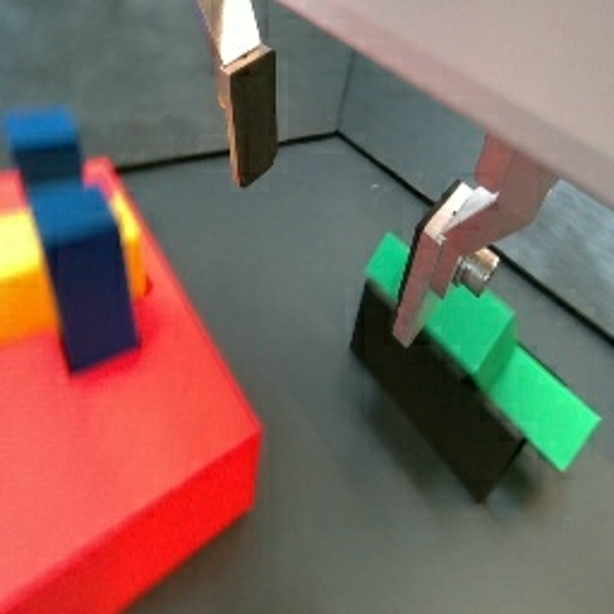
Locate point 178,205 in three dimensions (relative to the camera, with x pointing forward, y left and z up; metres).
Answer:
(0.382, 0.123, 0.080)

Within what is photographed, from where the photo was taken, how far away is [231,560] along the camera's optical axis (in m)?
0.187

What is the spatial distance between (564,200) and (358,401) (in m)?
0.310

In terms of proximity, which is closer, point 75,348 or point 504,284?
point 75,348

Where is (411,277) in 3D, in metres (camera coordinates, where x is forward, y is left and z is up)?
(0.112, -0.033, 0.007)

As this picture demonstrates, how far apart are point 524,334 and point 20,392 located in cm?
37.6

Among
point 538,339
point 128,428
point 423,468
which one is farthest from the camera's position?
point 538,339

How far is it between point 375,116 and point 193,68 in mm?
256

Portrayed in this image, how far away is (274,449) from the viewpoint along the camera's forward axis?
0.229 m

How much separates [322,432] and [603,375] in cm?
26.5

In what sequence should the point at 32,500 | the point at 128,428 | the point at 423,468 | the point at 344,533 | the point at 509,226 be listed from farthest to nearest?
the point at 423,468 → the point at 344,533 → the point at 128,428 → the point at 32,500 → the point at 509,226

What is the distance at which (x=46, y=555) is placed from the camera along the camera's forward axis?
127 mm

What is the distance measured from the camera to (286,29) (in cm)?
51.9

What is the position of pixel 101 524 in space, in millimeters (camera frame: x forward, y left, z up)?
(136, 72, -59)

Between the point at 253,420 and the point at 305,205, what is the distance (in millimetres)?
284

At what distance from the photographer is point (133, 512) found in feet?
0.461

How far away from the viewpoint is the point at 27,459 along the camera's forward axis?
14.6 cm

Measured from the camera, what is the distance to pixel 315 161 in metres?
0.504

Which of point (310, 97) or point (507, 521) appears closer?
point (507, 521)

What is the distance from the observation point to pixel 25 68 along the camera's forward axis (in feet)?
1.157

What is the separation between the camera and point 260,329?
0.291 meters

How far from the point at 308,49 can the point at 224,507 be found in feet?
1.657

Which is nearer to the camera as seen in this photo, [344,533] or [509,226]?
[509,226]
